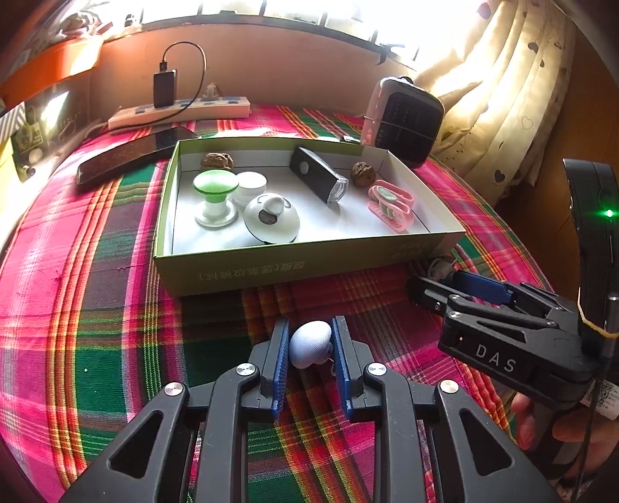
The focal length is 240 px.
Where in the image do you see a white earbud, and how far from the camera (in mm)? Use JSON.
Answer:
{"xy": [311, 343], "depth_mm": 102}

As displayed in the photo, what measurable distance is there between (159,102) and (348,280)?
41.0 centimetres

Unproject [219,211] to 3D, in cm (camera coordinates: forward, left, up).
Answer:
(16.1, 6.5, 3.8)

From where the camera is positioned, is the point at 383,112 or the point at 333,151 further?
the point at 383,112

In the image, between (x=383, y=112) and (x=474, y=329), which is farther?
(x=383, y=112)

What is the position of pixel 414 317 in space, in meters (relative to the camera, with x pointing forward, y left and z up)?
(0.155, -0.075, -0.039)

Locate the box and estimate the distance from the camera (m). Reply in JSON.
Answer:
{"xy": [309, 267], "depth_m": 0.142}

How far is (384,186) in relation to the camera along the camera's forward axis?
239mm

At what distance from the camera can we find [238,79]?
1.286ft

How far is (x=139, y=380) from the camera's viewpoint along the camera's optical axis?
0.088m

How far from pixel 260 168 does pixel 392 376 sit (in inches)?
8.67

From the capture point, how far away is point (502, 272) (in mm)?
229

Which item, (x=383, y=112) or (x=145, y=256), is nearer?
(x=145, y=256)

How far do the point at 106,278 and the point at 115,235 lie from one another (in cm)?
4.1

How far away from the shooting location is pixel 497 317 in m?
0.091

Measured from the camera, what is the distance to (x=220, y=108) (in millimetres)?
312

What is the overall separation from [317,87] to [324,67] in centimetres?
5.4

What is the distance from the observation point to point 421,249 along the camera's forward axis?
17.7 centimetres

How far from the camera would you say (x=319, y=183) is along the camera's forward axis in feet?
0.685
